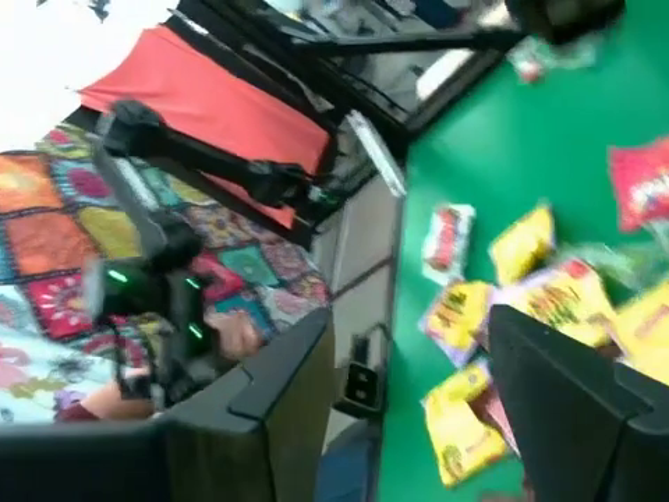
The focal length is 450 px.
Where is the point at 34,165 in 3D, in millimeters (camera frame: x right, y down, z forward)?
(-1353, -388, 2162)

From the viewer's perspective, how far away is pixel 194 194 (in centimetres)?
272.5

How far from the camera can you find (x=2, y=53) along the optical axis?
236.4cm

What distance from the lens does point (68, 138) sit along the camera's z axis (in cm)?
232.2

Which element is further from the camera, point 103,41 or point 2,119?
point 103,41

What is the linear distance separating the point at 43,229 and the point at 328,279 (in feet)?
4.75

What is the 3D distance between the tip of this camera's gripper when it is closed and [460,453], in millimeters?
273

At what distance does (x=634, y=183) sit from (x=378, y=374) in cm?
29.0

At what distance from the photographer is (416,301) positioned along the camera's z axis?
49.5 centimetres

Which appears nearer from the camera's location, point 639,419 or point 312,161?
point 639,419

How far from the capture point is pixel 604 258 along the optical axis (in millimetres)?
300

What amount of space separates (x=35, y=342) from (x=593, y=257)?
1986 mm

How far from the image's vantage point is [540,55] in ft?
1.69

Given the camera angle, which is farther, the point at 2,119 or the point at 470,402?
the point at 2,119

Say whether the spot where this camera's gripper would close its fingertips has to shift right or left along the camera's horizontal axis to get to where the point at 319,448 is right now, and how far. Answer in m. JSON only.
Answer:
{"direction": "left", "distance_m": 0.022}

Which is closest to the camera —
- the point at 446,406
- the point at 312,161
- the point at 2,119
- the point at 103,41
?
the point at 446,406

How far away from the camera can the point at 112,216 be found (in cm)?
220.1

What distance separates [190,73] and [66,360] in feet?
6.02

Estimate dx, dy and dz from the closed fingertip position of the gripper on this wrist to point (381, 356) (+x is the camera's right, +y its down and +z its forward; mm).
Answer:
(33, 97, 390)

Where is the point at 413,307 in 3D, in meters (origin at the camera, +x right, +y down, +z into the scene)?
(0.087, 0.062, 0.493)

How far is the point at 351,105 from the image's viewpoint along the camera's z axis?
68.2 centimetres

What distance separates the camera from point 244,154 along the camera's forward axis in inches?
119.62

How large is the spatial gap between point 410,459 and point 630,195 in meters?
0.28

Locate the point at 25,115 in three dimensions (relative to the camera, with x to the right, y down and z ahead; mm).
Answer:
(-1465, -648, 2281)

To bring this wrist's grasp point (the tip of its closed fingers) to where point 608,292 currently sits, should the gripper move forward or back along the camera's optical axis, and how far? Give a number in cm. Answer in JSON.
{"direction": "forward", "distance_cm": 18.4}

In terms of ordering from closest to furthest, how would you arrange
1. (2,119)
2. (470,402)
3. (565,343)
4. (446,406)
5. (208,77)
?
1. (565,343)
2. (470,402)
3. (446,406)
4. (2,119)
5. (208,77)

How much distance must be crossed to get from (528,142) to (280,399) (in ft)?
1.54
